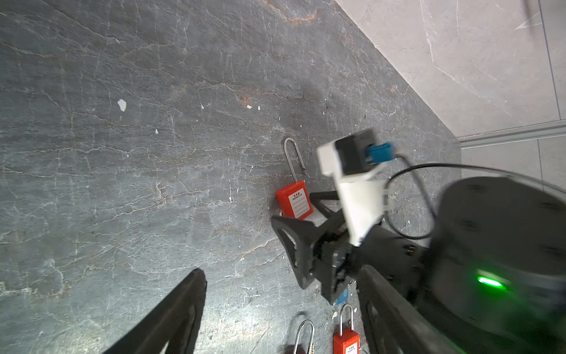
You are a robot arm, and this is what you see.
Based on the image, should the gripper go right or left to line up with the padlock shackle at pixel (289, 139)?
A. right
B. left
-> A
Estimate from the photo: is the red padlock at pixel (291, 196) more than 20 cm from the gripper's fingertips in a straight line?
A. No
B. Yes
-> A
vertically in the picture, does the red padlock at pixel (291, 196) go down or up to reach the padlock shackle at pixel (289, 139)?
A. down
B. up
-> B
